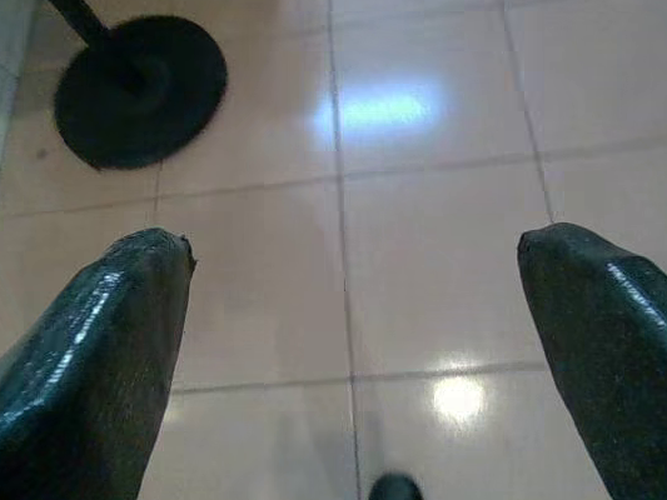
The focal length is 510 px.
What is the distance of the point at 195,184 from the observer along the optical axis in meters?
0.800

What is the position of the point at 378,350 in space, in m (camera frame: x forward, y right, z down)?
(0.659, 0.059, 0.128)

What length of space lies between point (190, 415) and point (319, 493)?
0.194 metres

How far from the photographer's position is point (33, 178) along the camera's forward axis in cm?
84.5

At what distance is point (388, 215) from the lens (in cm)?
72.1

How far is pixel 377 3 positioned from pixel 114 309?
2.889 feet

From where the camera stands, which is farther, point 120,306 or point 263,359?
point 263,359

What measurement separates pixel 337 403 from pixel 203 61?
57.7 centimetres

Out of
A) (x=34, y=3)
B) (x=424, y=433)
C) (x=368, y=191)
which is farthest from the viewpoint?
(x=34, y=3)

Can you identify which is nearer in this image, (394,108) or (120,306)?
(120,306)

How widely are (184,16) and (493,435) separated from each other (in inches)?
32.59

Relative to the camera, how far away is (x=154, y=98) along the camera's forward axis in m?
0.828

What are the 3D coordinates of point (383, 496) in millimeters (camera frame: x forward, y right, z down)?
(592, 58, 280)

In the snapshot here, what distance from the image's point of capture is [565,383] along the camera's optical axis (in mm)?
87

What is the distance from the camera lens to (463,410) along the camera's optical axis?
0.617m

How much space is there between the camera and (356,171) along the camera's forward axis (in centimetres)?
75.5

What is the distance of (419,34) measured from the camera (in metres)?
0.804

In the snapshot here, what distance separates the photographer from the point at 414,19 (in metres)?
0.813

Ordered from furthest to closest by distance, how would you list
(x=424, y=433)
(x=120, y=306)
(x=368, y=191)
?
(x=368, y=191), (x=424, y=433), (x=120, y=306)

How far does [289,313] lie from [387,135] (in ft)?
0.987

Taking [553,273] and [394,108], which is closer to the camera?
[553,273]

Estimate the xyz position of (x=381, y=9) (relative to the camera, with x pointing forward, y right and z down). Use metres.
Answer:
(0.830, 0.080, -0.402)

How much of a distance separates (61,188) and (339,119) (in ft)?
1.521
